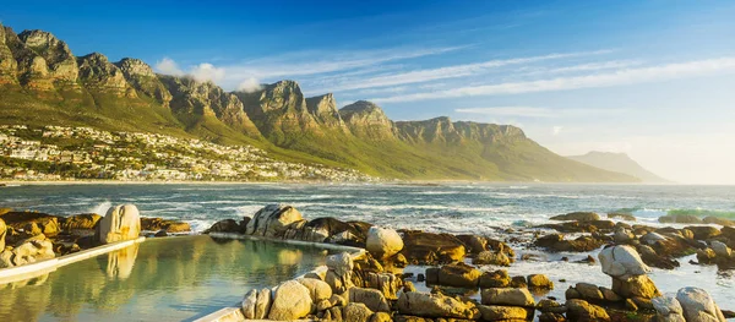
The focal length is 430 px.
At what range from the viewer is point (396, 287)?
59.0 ft

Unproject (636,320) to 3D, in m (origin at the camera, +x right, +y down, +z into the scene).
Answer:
(9.50, 5.62, 15.19)

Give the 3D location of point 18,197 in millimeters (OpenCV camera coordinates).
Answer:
(-64076, 6757, 79062)

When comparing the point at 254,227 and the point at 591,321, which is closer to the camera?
the point at 591,321

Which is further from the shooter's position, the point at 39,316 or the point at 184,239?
the point at 184,239

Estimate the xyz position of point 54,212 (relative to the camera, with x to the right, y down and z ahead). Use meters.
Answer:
(-40.03, 6.58, 55.00)

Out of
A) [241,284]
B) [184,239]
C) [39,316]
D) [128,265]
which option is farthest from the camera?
[184,239]

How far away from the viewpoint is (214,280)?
1859 cm

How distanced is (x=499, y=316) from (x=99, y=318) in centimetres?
1260

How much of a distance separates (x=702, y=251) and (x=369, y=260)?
71.1 ft

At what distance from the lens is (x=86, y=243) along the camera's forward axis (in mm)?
28625

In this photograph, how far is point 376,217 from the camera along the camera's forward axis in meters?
56.4

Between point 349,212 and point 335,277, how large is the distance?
150 feet

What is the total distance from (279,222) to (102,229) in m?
11.8

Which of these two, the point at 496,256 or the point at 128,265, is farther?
the point at 496,256

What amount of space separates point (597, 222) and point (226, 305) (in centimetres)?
4669

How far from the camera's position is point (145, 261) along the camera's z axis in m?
23.0

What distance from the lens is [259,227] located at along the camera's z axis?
3378 centimetres

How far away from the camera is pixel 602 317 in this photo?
15.0m

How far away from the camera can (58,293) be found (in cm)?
1576

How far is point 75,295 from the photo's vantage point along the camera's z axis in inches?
609

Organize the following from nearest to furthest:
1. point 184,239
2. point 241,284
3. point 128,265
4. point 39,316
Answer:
point 39,316 → point 241,284 → point 128,265 → point 184,239

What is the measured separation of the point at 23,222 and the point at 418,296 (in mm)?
37235
